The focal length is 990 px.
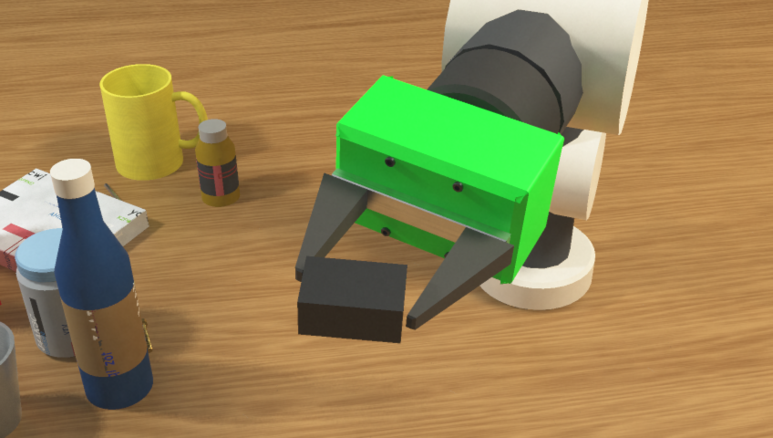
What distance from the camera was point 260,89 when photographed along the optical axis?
52.35 inches

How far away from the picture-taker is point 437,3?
5.109ft

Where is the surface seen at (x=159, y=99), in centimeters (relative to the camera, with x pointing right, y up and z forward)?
(-25.5, 13.3, 110.5)

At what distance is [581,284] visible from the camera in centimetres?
96.3

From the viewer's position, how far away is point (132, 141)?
112.3cm

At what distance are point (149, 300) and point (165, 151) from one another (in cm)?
23.0

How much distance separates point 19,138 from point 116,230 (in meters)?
0.285

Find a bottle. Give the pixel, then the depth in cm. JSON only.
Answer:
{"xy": [98, 295], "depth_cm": 78.8}

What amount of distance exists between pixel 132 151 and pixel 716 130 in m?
0.717

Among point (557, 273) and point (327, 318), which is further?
point (557, 273)

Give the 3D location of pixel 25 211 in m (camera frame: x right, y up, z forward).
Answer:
(-0.389, 0.008, 1.063)

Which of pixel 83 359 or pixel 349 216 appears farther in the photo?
pixel 83 359

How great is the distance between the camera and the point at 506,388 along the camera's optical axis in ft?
2.894

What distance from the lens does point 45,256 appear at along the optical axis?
86.5 centimetres

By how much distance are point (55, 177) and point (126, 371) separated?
0.633 feet

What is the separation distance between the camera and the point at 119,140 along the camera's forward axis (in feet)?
3.698

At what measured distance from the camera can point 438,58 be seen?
1.402 meters

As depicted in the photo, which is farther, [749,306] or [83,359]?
[749,306]
